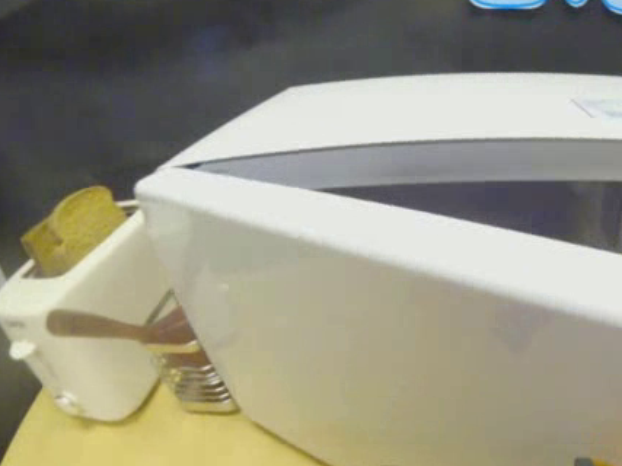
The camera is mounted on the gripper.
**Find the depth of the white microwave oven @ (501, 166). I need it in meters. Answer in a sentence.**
Its depth is about 0.236 m.

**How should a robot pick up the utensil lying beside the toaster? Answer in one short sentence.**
Grip it by its brown handle and lift it clear of the nearby appliances.

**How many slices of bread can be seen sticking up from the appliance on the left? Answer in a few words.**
Two slices

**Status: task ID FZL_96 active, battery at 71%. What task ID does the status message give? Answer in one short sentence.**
The task ID is FZL_96.

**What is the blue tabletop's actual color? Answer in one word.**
Yellow

